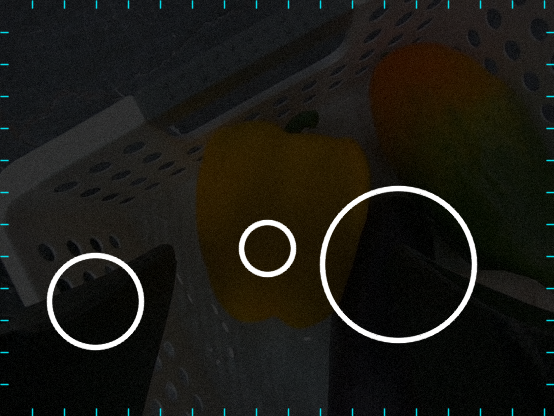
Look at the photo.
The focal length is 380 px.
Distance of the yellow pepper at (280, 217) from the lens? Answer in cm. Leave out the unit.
14.0
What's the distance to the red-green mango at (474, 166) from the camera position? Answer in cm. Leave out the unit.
13.9
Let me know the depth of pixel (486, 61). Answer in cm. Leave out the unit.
16.3
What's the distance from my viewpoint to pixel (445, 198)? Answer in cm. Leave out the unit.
14.9
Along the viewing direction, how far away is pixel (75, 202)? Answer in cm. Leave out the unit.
15.4
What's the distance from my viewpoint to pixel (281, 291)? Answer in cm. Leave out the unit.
14.5
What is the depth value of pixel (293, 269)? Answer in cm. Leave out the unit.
14.2
